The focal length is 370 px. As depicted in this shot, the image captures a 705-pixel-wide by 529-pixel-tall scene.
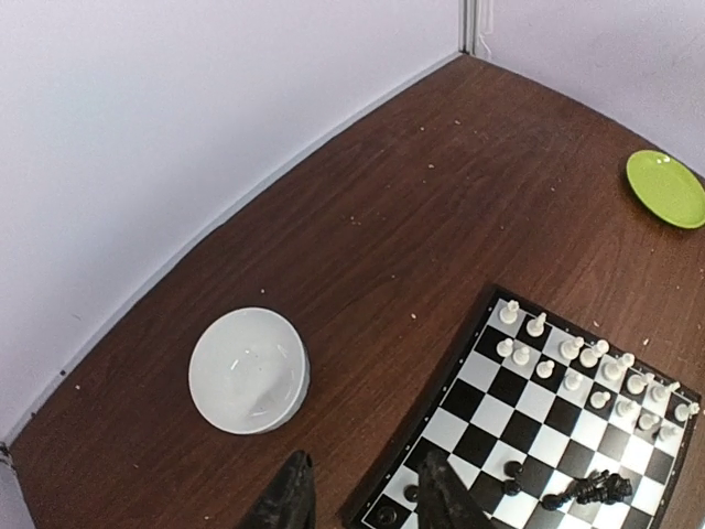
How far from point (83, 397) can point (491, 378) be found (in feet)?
1.671

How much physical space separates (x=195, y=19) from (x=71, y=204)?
0.845 feet

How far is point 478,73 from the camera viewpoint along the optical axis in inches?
24.14

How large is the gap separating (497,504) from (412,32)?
28.01 inches

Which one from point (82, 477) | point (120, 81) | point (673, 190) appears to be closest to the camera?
point (120, 81)

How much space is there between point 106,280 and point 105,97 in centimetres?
24.4

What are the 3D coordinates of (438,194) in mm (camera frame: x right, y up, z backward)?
(99, 105, -469)

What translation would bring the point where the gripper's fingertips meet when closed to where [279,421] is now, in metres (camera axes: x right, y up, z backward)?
(-0.072, -0.072, -0.202)

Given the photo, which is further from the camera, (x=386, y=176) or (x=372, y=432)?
(x=386, y=176)

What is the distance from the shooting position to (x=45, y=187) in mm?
303

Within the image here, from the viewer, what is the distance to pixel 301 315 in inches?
16.11

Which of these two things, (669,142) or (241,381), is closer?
(241,381)

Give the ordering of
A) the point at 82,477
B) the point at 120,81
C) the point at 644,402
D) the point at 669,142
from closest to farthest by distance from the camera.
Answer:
the point at 644,402 → the point at 120,81 → the point at 82,477 → the point at 669,142

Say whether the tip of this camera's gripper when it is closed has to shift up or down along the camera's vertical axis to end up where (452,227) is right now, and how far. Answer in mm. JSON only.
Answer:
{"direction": "up", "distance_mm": 111}

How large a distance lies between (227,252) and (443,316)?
287 millimetres

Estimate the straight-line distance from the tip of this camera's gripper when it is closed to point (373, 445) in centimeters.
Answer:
25.9

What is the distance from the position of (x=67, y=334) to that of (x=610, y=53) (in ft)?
3.254

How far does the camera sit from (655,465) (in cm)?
25.2

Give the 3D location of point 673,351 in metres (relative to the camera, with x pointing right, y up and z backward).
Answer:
(0.356, -0.086, -0.317)

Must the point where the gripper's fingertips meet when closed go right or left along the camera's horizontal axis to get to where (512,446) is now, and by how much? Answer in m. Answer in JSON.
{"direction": "right", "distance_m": 0.134}

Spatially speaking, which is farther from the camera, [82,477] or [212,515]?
[82,477]

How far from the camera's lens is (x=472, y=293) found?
0.394m

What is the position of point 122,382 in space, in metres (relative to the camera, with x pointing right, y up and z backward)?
(-0.306, -0.137, -0.393)

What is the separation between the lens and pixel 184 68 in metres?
0.354

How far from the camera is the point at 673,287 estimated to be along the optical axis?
13.97 inches

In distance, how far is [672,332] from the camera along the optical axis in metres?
0.328

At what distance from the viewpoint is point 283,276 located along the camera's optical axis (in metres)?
0.439
